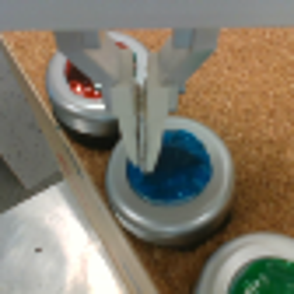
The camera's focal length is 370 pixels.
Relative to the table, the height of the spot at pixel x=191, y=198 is 1.5 inches.
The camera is 8.0 inches above the table.
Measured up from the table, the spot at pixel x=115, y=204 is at 1.0 inches.
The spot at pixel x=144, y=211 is 1.3 inches above the table.
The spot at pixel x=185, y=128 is 1.4 inches above the table.
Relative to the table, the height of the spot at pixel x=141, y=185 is 1.5 inches.
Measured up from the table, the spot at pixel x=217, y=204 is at 1.4 inches.
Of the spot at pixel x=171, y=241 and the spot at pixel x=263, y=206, the spot at pixel x=263, y=206 is lower.
